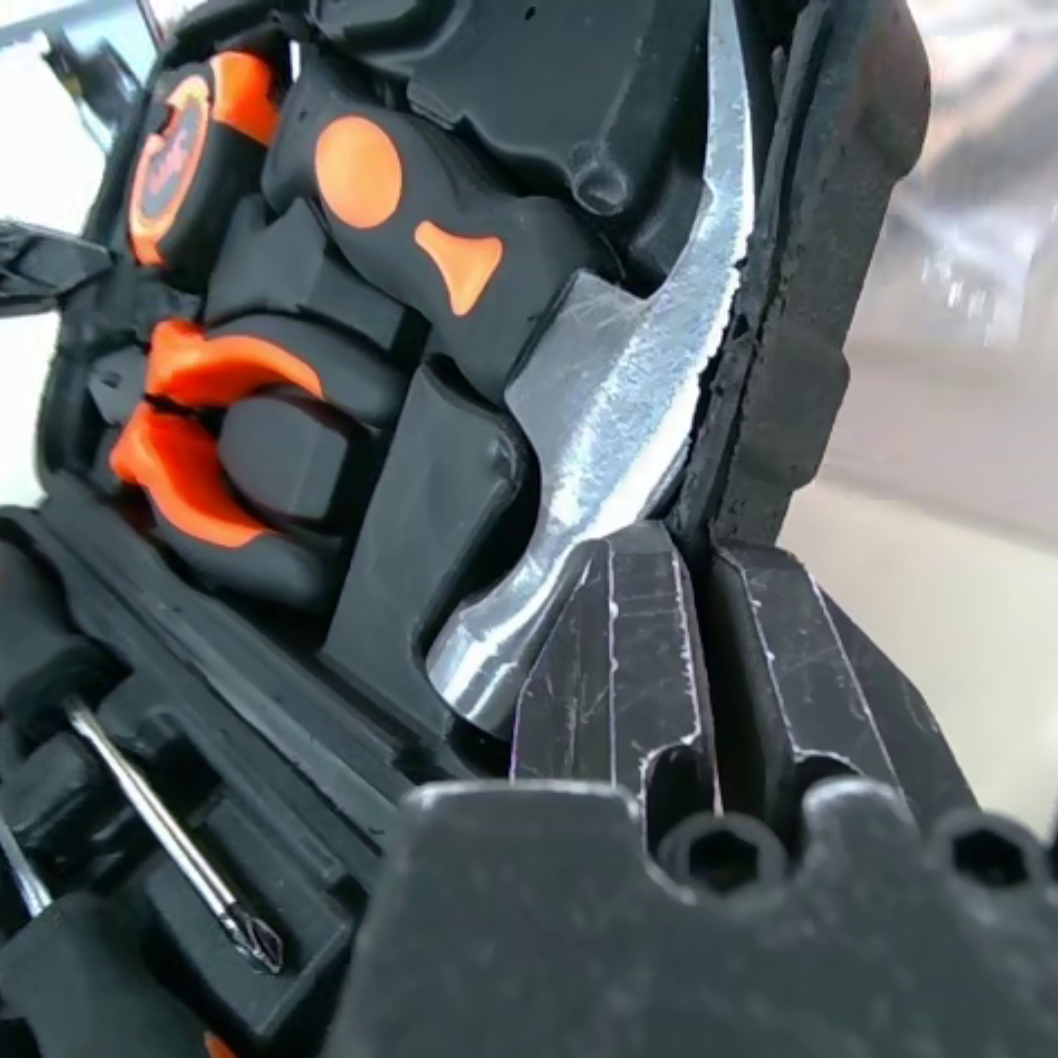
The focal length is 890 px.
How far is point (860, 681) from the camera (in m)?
0.071
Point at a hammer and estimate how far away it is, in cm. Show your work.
Position in the image: (592, 422)
Edge pixels: (449, 703), (750, 130)
Span in the image = sqrt((750 - 449)^2 + (703 - 130)^2) = 647 px
True span ≈ 8.3 cm
Distance = focal length * true span / span in the image = 890 * 8.3 / 647 = 11.4 cm
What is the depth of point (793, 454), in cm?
10.7
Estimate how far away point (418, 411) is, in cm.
14.4
